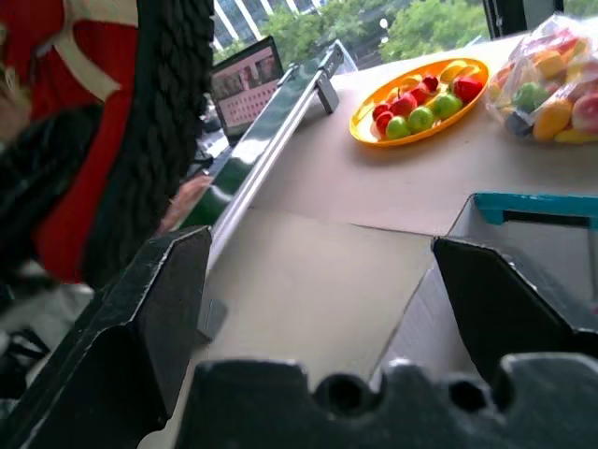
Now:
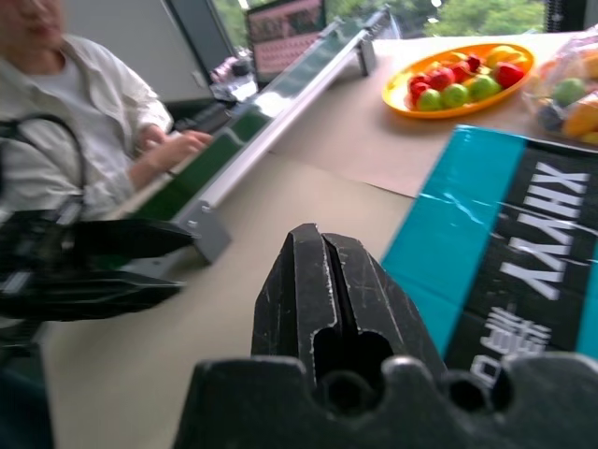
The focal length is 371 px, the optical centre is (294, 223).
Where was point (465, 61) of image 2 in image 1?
[423, 82]
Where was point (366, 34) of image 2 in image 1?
[322, 74]
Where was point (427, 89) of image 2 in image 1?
[392, 116]
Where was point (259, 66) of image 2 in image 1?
[227, 121]
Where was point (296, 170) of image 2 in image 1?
[280, 222]
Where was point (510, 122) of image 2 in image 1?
[480, 133]
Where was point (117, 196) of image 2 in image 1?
hidden
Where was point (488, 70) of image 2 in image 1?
[446, 87]
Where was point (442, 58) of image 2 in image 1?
[400, 83]
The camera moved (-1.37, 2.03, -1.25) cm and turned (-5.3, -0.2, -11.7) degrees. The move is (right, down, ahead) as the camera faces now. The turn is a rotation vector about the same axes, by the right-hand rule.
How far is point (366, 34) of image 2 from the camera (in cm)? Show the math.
In image 1: (322, 74)
Lens distortion: small
Corrected for the turn = (322, 74) rotated by (5.3, 0.2, 11.7) degrees = (359, 42)
Shift in y = 42 - 34 = 8 px, too small to triangulate
Estimated depth ≈ 55.0 cm
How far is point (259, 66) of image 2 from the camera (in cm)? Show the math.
In image 1: (227, 121)
Lens distortion: small
Corrected for the turn = (227, 121) rotated by (5.3, 0.2, 11.7) degrees = (253, 71)
Shift in x = 253 - 259 = -6 px, too small to triangulate
Estimated depth ≈ 85.2 cm
